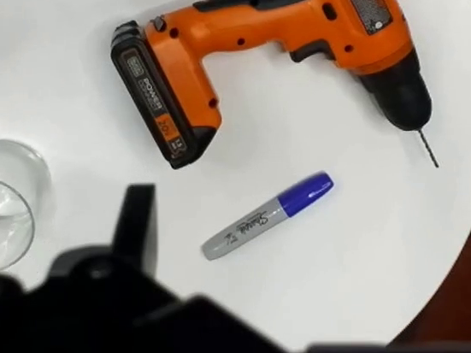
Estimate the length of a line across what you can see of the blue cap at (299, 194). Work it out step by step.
Actual span ≈ 5.0 cm
Edges: (282, 207), (328, 176)
Span in the image = sqrt((328 - 282)^2 + (207 - 176)^2) = 55 px
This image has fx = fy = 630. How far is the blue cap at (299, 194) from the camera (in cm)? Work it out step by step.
Depth = focal length * actual span / span in the image = 630 * 5.0 / 55 = 57.3 cm
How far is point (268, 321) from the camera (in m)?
0.628
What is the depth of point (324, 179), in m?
0.563
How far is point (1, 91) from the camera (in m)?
0.529
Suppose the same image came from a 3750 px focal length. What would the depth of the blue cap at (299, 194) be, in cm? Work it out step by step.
Depth = focal length * actual span / span in the image = 3750 * 5.0 / 55 = 340.9 cm
